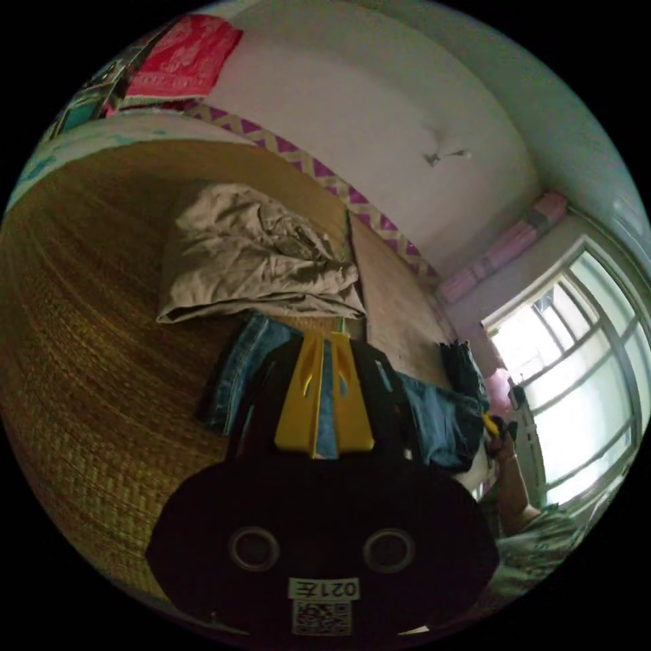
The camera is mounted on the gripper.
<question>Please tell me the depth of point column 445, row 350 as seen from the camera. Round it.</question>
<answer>36 inches, roughly.</answer>
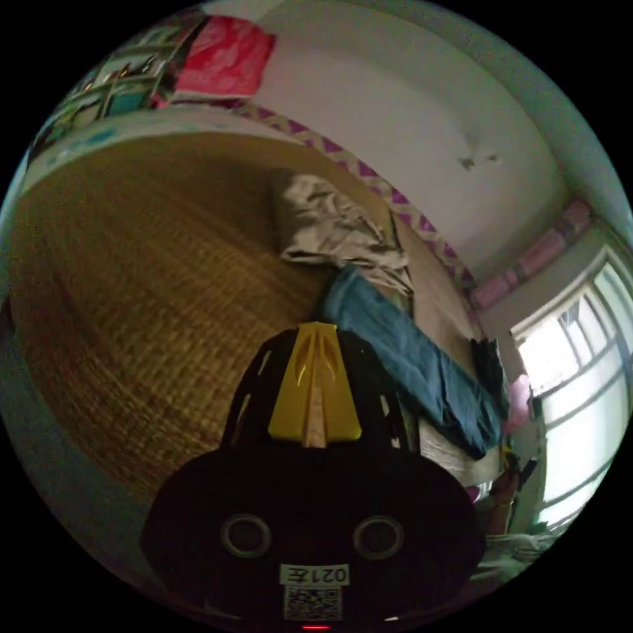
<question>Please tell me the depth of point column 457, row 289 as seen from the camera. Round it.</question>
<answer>59 inches, roughly.</answer>
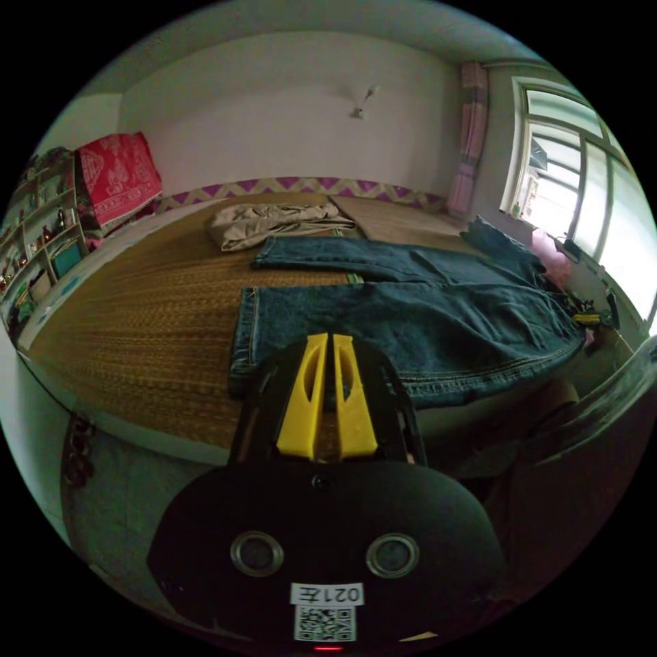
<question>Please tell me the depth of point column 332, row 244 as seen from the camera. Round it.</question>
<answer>18 inches, roughly.</answer>
